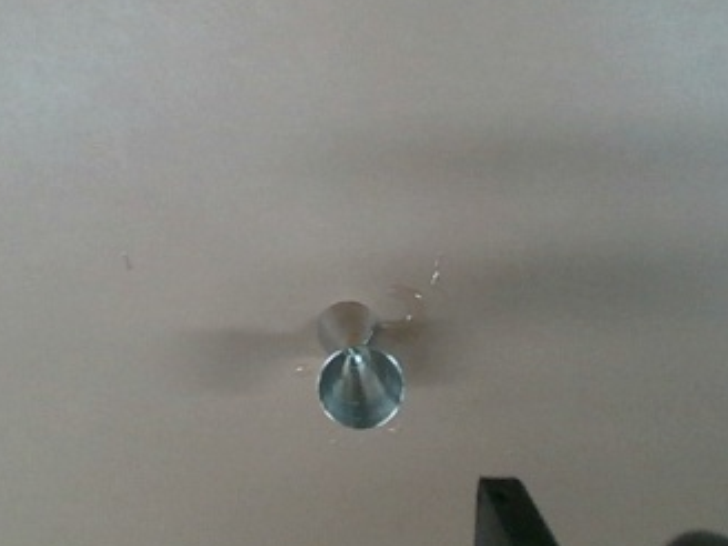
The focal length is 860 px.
(1) how far away is point (120, 509) from the camera in this shot
Reply in plain English.
Solution: 0.608 m, roughly.
(2) How far is point (567, 256) to point (52, 191)? Reply in plain English.
Solution: About 0.350 m.
(3) Please verify whether the lens is less than 0.32 m from point (354, 256).
Solution: no
(4) Distance of point (354, 256) relative to point (240, 362)? Reply in plain English.
Solution: 0.107 m or so.
(5) Measure point (120, 509) to point (214, 3), straight line. Reply in plain English.
Solution: It's about 0.356 m.
(6) Compute the depth of point (567, 256) in camera coordinates. Reply in plain English.
Solution: Around 0.599 m.
